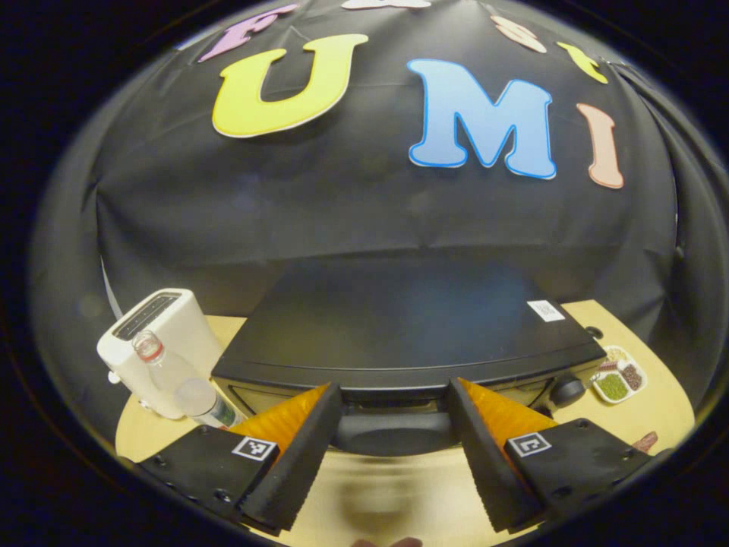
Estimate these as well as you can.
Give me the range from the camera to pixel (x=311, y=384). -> Around 14.3 centimeters
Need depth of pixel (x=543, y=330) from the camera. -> Around 16.8 centimeters
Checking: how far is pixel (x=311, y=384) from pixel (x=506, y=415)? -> Around 11.9 centimeters
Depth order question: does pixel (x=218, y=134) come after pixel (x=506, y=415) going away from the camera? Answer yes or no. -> Yes
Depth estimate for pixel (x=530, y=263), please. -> Around 46.8 centimeters
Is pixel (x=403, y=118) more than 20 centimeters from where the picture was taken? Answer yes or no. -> Yes
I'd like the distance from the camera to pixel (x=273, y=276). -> Around 50.1 centimeters
